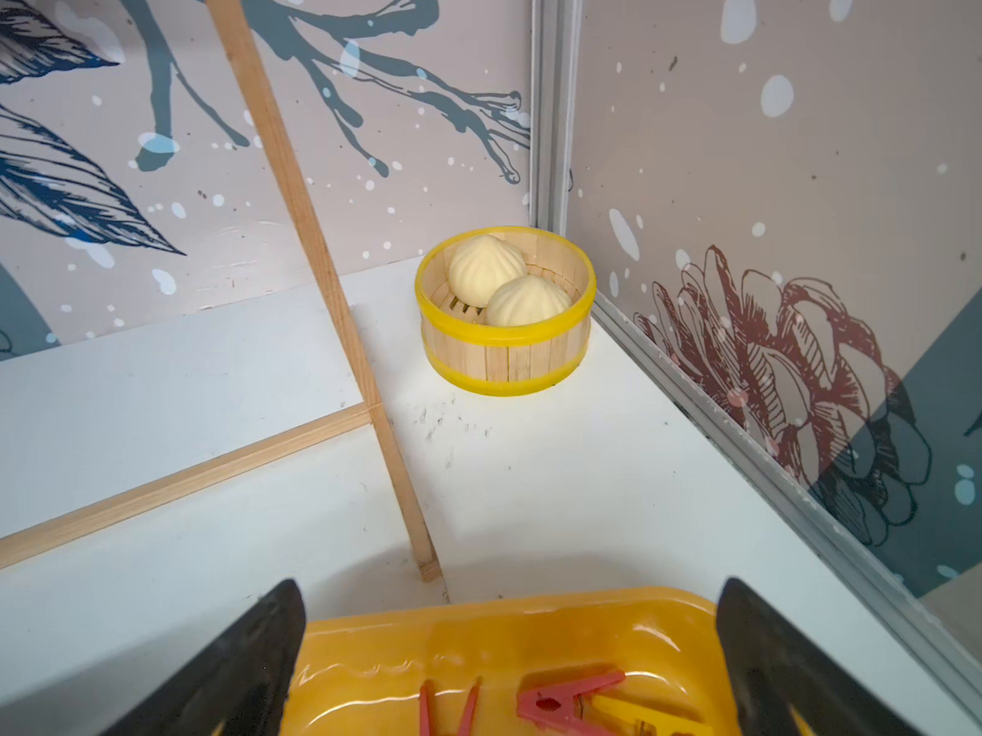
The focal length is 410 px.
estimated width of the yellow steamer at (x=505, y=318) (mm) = 137
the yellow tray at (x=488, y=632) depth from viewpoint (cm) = 19.2
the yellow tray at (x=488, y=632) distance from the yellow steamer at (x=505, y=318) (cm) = 20.9
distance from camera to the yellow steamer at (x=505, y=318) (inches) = 13.2
